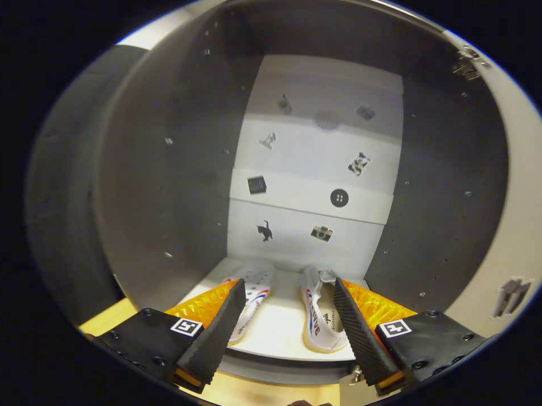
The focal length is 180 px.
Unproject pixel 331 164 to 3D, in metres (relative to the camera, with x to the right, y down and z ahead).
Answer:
(0.117, -0.089, 0.345)

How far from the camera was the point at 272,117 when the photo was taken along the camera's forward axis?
1.163 feet

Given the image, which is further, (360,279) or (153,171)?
(360,279)

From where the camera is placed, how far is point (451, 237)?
5.22 inches

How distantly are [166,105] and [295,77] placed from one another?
0.320 meters

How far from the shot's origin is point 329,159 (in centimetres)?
34.4

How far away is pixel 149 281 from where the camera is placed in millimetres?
170

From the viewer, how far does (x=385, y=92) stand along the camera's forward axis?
286 mm

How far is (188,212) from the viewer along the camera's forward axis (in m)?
0.255

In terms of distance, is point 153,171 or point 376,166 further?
point 376,166

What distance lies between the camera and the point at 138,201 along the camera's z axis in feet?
0.506

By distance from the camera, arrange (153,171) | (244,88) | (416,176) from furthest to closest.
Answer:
(244,88)
(416,176)
(153,171)

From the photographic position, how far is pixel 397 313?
72 millimetres

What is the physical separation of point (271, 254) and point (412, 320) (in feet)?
1.175

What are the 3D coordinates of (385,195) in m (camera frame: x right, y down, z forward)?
(0.231, -0.019, 0.325)

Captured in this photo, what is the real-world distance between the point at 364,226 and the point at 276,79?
42.8cm

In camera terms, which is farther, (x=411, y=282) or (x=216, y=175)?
(x=216, y=175)

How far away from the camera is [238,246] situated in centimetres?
41.7

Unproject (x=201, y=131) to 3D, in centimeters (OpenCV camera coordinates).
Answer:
(-10.3, -11.8, 23.8)

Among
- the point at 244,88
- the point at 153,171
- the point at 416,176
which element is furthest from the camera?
the point at 244,88

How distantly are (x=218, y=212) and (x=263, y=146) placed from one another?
0.178 meters

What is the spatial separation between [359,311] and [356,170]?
0.317 metres

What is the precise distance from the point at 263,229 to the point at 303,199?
0.372 ft
